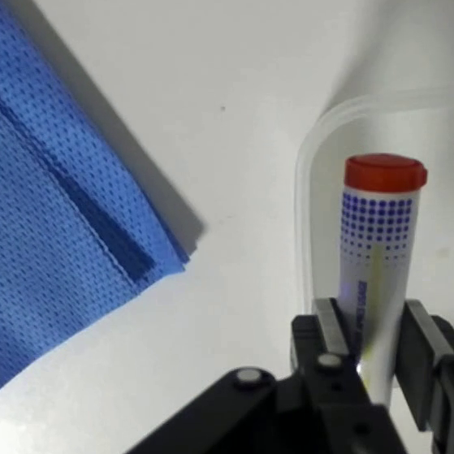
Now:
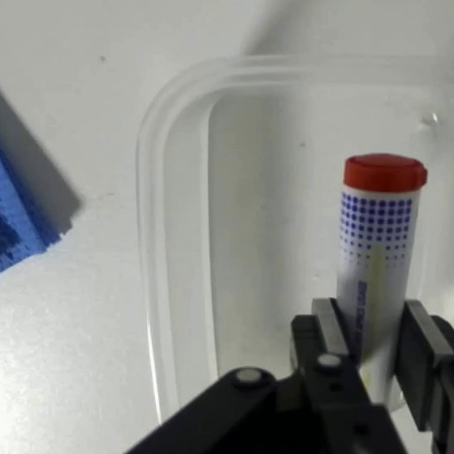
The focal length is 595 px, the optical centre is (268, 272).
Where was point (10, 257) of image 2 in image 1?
[146, 280]
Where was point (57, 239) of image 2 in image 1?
[187, 260]
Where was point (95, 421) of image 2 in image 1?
hidden
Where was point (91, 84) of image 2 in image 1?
[213, 129]
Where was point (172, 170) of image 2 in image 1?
[279, 191]
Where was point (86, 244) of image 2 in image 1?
[208, 262]
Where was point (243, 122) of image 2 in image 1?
[335, 145]
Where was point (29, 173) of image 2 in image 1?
[162, 207]
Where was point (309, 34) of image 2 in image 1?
[385, 71]
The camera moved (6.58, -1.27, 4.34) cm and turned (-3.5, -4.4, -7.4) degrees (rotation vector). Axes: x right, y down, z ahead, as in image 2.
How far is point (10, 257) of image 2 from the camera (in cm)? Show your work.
In image 1: (146, 280)
Lens distortion: small
With the camera's turn undone = (146, 280) rotated by (3.5, 4.4, 7.4) degrees = (195, 231)
Disparity in x = 195 − 10 = 185 px
Pixels from centre = 195 − 268 = -73 px
Depth = (focal length × move right − pixels from centre × move ahead) ÷ disparity = (595 × 6.58 − (-73) × 4.34) ÷ 185 = (3915.1 − (-316.82)) ÷ 185 = 4231.92 ÷ 185 = 22.9 cm
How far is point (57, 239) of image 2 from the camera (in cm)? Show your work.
In image 1: (187, 260)
Lens distortion: small
With the camera's turn undone = (187, 260) rotated by (3.5, 4.4, 7.4) degrees = (237, 216)
Disparity in x = 237 − 57 = 180 px
Pixels from centre = 237 − 268 = -31 px
Depth = (focal length × move right − pixels from centre × move ahead) ÷ disparity = (595 × 6.58 − (-31) × 4.34) ÷ 180 = (3915.1 − (-134.54)) ÷ 180 = 4049.64 ÷ 180 = 22.5 cm
